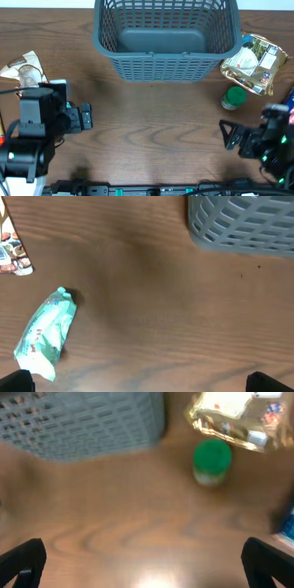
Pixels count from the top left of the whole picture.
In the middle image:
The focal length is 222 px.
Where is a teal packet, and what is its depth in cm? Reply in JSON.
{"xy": [46, 335], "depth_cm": 27.4}
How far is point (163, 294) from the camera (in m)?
0.352
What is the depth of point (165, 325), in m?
0.341
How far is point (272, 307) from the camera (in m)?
0.369
